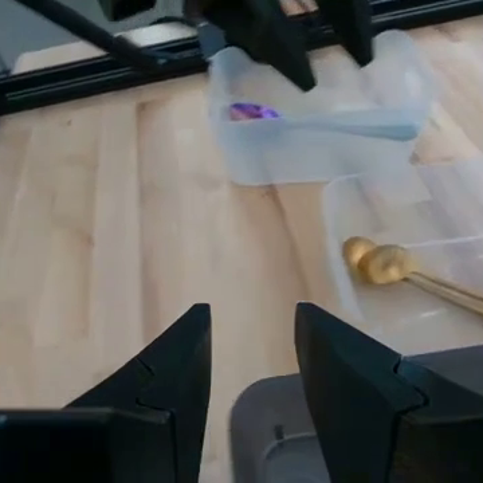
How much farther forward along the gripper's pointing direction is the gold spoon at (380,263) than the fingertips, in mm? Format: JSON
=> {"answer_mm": 220}
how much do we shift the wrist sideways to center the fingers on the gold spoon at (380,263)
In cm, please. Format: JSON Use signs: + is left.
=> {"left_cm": -11.7}
